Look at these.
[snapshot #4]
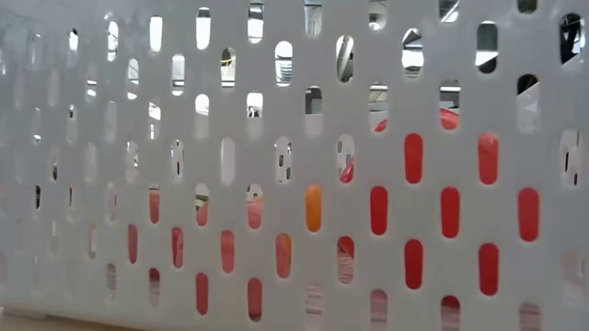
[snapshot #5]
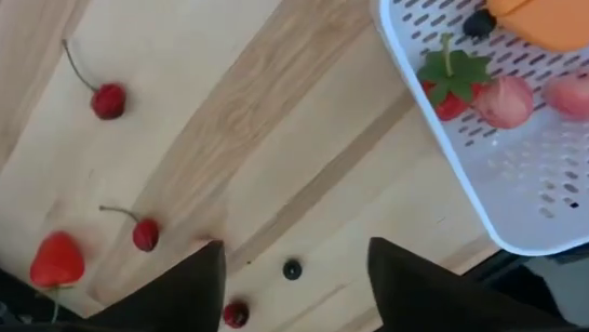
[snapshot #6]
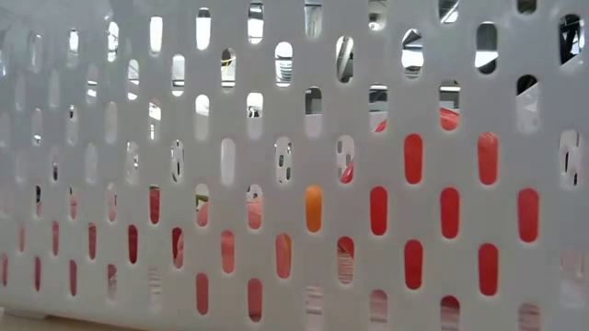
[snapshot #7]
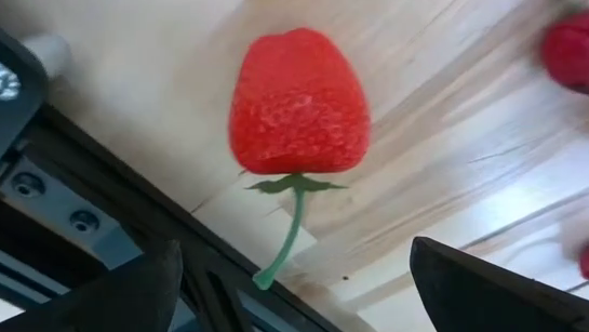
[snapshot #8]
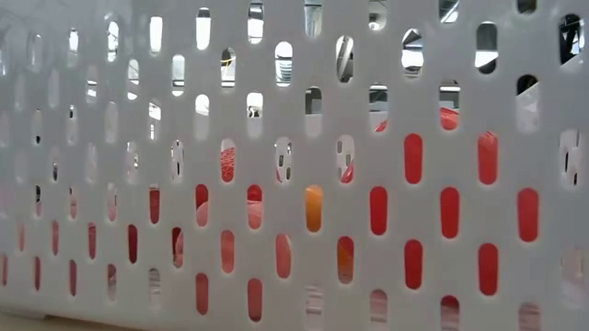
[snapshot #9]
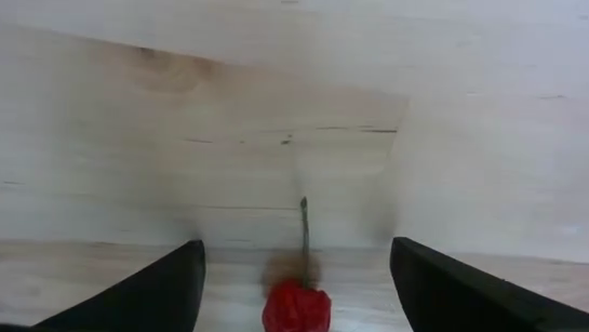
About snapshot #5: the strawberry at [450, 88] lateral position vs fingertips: Right by 0.094 m
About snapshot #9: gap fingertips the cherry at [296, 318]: 0.019 m
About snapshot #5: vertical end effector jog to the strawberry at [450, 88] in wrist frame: Up by 0.045 m
